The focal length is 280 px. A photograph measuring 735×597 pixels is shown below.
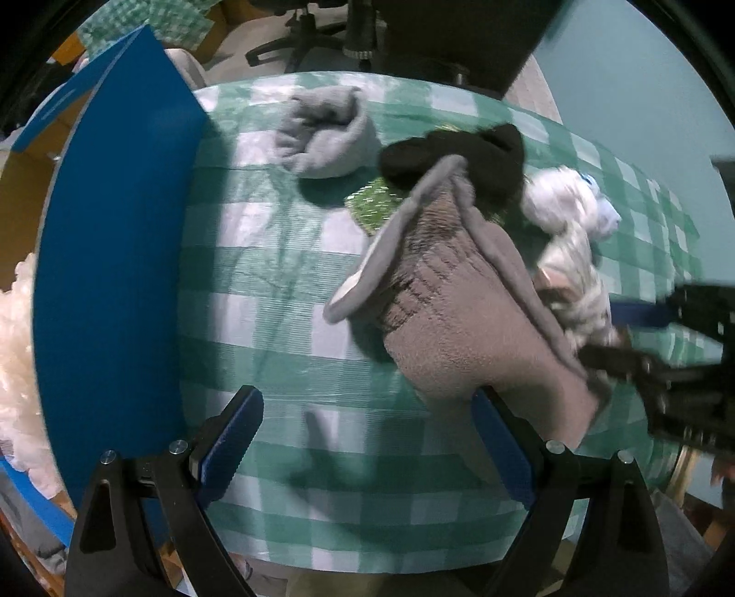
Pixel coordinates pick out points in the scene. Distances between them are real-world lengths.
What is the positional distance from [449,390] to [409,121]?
171mm

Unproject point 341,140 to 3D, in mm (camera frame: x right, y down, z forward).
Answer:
(-13, -90, 130)

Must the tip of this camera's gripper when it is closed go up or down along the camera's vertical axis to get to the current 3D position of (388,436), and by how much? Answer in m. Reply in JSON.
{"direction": "down", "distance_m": 0.039}

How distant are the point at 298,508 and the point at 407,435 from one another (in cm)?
8.9

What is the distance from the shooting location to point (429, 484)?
15.2 centimetres

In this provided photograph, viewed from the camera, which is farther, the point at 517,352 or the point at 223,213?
the point at 223,213

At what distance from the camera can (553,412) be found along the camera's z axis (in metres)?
0.124

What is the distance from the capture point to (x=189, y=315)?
0.151 meters

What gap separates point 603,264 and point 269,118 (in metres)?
0.277

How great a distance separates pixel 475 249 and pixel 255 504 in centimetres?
20.1

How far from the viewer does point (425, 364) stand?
118mm

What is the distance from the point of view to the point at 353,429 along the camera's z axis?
5.99 inches

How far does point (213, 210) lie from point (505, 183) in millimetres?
173

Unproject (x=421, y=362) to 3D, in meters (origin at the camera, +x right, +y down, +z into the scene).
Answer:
(0.024, 0.023, 0.118)

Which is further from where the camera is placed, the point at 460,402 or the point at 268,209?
the point at 268,209

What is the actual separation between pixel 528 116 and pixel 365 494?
0.311m

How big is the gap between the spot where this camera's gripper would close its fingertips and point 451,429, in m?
0.052

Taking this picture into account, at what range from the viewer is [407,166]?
0.131 metres

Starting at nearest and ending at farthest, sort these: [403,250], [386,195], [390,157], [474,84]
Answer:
[403,250], [390,157], [386,195], [474,84]

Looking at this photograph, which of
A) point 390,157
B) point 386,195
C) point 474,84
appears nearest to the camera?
point 390,157

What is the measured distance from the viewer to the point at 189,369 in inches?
5.90

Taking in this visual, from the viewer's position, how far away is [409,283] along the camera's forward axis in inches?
4.31

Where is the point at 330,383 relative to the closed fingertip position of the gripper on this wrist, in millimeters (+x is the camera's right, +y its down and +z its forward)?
(-20, 6, 23)

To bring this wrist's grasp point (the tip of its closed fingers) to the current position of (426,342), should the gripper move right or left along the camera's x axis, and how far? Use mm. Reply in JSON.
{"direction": "right", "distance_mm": 25}

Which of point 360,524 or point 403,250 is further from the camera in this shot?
point 360,524

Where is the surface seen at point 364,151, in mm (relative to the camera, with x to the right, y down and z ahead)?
(-1, -92, 146)

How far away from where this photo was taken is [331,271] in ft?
0.512
